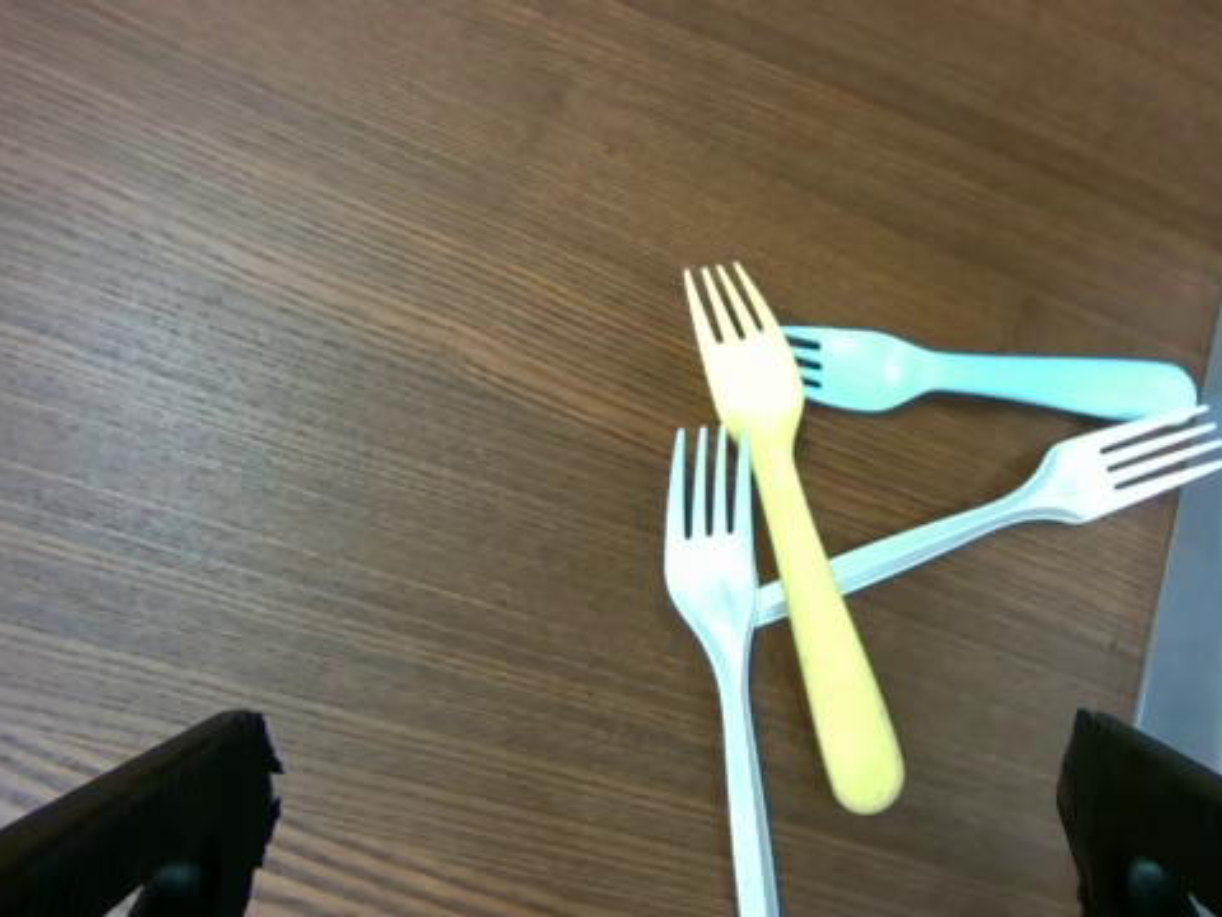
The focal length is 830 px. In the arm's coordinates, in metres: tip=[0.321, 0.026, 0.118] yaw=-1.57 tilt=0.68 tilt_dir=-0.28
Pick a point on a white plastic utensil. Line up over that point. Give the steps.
White plastic utensil: pixel (869, 370)
Spot straight below the gripper: (560, 678)
Error right in the image ≈ 0.090 m
Error up in the image ≈ 0.091 m
Image right, in the arm's axes = (cos(yaw), sin(yaw)) = (cos(-1.57), sin(-1.57)) = (0.001, -1.000)
Image up, in the arm's axes = (-sin(yaw), cos(yaw)) = (1.000, 0.001)
Move = error right * image right + error up * image up = 0.090 * (0.001, -1.000) + 0.091 * (1.000, 0.001) = (0.091, -0.090) m
New position = tip + move = (0.321, 0.026) + (0.091, -0.090) = (0.412, -0.064) m
Distance to move = sqrt(0.091^2 + (-0.090)^2) = 0.128 m
Lined up to begin with (within 0.02 m)? 0.128 >= 0.02, so no
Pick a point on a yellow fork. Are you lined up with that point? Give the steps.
Yellow fork: pixel (752, 370)
Spot straight below the gripper: (560, 678)
Error right in the image ≈ 0.049 m
Error up in the image ≈ 0.084 m
Image right, in the arm's axes = (cos(yaw), sin(yaw)) = (cos(-1.57), sin(-1.57)) = (0.001, -1.000)
Image up, in the arm's axes = (-sin(yaw), cos(yaw)) = (1.000, 0.001)
Move = error right * image right + error up * image up = 0.049 * (0.001, -1.000) + 0.084 * (1.000, 0.001) = (0.084, -0.049) m
New position = tip + move = (0.321, 0.026) + (0.084, -0.049) = (0.405, -0.023) m
Distance to move = sqrt(0.084^2 + (-0.049)^2) = 0.097 m
Lined up (within 0.02 m)? 0.097 >= 0.02, so no
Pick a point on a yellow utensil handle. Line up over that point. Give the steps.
Yellow utensil handle: pixel (859, 747)
Spot straight below the gripper: (560, 678)
Error right in the image ≈ 0.081 m
Error up in the image ≈ -0.018 m
Image right, in the arm's axes = (cos(yaw), sin(yaw)) = (cos(-1.57), sin(-1.57)) = (0.001, -1.000)
Image up, in the arm's axes = (-sin(yaw), cos(yaw)) = (1.000, 0.001)
Move = error right * image right + error up * image up = 0.081 * (0.001, -1.000) + (-0.018) * (1.000, 0.001) = (-0.018, -0.081) m
New position = tip + move = (0.321, 0.026) + (-0.018, -0.081) = (0.303, -0.055) m
Distance to move = sqrt((-0.018)^2 + (-0.081)^2) = 0.083 m
Lined up to begin with (within 0.02 m)? 0.083 >= 0.02, so no
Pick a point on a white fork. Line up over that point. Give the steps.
White fork: pixel (1095, 475)
Spot straight below the gripper: (560, 678)
Error right in the image ≈ 0.168 m
Error up in the image ≈ 0.062 m
Image right, in the arm's axes = (cos(yaw), sin(yaw)) = (cos(-1.57), sin(-1.57)) = (0.001, -1.000)
Image up, in the arm's axes = (-sin(yaw), cos(yaw)) = (1.000, 0.001)
Move = error right * image right + error up * image up = 0.168 * (0.001, -1.000) + 0.062 * (1.000, 0.001) = (0.062, -0.168) m
New position = tip + move = (0.321, 0.026) + (0.062, -0.168) = (0.383, -0.142) m
Distance to move = sqrt(0.062^2 + (-0.168)^2) = 0.179 m
Lined up to begin with (within 0.02 m)? 0.179 >= 0.02, so no
